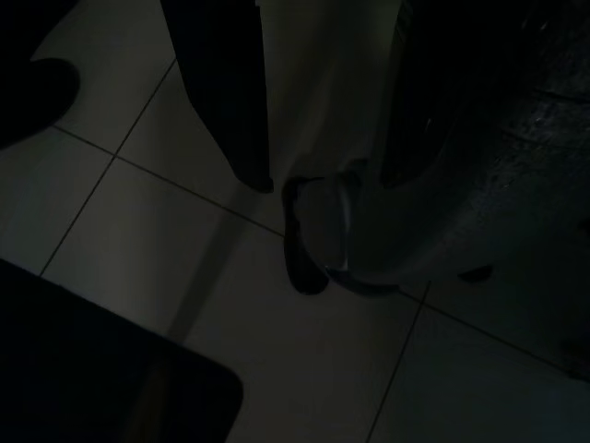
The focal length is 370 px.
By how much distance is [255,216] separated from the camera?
61.9 cm

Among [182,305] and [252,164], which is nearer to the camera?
[252,164]

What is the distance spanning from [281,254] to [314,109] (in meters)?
0.268

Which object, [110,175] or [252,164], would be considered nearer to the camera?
[252,164]

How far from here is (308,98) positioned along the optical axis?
0.660 meters

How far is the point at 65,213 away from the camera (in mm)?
618

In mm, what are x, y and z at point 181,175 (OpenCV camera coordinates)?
(-201, -90, 635)

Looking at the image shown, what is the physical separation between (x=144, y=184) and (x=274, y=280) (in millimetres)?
282

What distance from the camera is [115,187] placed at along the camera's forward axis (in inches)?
24.77

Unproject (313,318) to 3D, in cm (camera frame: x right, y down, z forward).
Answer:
(2.9, 14.7, 58.5)

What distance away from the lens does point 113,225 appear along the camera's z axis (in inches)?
24.13

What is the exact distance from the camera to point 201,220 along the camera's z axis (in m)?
0.616

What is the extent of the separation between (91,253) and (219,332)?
0.253m

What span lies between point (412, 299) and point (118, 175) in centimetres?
54.6

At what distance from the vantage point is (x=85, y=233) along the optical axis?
60.8 cm

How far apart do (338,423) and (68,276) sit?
19.39 inches

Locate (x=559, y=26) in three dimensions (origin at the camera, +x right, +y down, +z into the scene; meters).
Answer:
(0.065, -0.050, 0.090)

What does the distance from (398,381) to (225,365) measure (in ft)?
0.900

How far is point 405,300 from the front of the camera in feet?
1.963

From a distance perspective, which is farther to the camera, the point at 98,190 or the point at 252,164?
the point at 98,190

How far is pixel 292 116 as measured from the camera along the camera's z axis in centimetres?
65.4
